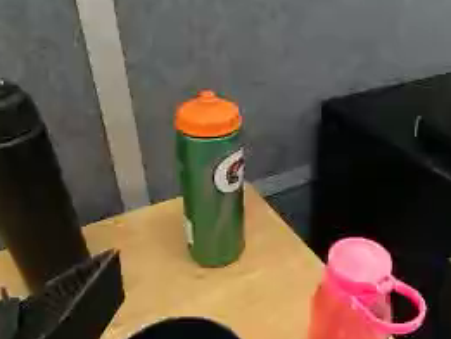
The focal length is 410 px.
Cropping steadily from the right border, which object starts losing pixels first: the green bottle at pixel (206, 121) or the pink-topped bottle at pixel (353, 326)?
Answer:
the pink-topped bottle
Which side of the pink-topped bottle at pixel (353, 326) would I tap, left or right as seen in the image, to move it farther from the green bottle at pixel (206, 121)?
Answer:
left
